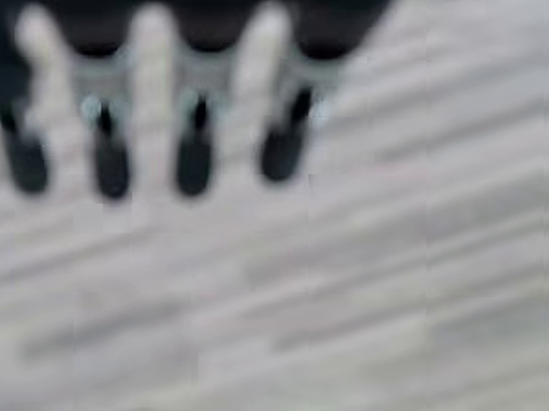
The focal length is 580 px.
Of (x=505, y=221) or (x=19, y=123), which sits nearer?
(x=19, y=123)

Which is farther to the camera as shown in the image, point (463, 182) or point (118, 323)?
point (463, 182)

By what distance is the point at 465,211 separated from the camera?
2.356 ft

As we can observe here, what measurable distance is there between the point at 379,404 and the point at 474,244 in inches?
8.43

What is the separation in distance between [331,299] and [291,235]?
94 mm

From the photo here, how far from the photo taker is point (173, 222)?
716 millimetres

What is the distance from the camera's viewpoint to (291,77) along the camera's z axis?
0.12 metres

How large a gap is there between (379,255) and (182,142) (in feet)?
1.85

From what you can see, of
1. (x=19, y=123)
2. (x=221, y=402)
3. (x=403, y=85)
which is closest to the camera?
(x=19, y=123)

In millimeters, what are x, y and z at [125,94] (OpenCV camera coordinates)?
(-32, -24, 126)

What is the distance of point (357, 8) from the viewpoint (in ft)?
0.36

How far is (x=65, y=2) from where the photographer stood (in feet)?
0.32

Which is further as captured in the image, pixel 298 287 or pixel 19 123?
pixel 298 287

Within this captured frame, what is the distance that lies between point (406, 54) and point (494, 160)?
0.20 metres

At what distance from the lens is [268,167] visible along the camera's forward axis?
0.468 ft

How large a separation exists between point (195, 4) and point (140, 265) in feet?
2.00

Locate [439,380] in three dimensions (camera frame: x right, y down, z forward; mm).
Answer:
(164, 178, 606)

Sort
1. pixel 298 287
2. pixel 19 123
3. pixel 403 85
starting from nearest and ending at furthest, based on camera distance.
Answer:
pixel 19 123, pixel 298 287, pixel 403 85

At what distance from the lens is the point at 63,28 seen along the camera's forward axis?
0.10m

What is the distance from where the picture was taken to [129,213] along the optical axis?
727mm

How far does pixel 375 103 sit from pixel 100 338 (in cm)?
46.4

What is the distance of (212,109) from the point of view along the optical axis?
0.439 ft

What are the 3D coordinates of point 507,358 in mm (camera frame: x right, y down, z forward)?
(229, 156, 619)
